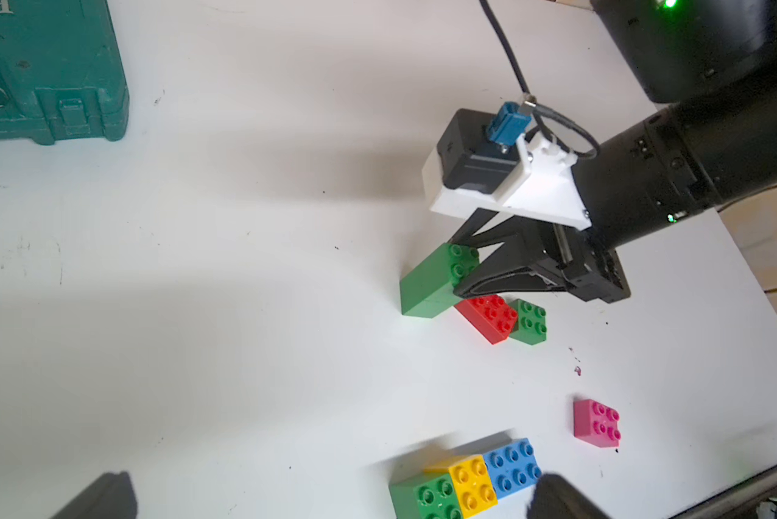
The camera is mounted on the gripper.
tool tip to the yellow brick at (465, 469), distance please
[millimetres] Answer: Roughly 230 millimetres.
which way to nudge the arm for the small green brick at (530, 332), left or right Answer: Hmm, right.
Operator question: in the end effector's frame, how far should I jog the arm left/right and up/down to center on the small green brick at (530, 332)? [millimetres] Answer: The gripper should go 185 millimetres right and 136 millimetres down.
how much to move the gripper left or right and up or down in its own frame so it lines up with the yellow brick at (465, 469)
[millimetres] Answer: The alignment correction needed for the yellow brick at (465, 469) in the gripper's frame is 94 millimetres right and 162 millimetres down.
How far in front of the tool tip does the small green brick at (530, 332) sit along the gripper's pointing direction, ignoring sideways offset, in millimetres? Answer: Approximately 250 millimetres.
